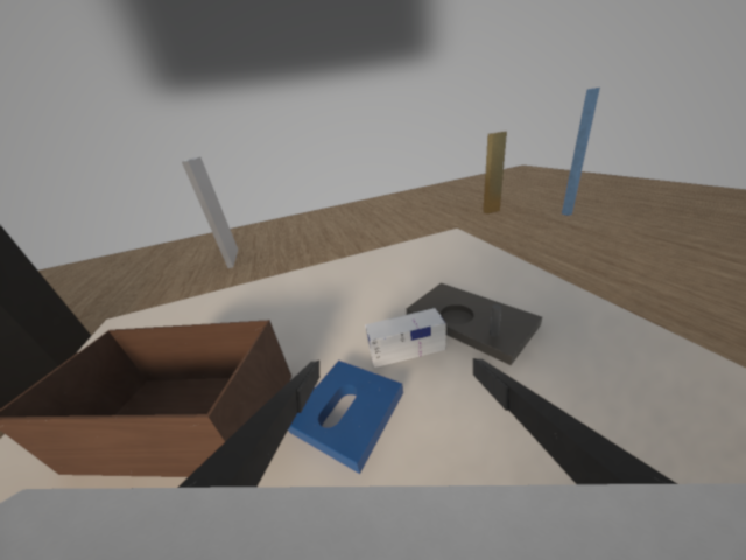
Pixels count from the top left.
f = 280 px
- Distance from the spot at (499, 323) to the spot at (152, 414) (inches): 11.1
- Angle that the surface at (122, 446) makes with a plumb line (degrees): 0
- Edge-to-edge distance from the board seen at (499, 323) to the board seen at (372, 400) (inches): 2.8
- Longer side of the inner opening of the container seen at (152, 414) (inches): 5.3
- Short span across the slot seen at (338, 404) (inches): 0.6
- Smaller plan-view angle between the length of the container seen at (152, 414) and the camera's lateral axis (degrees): 4
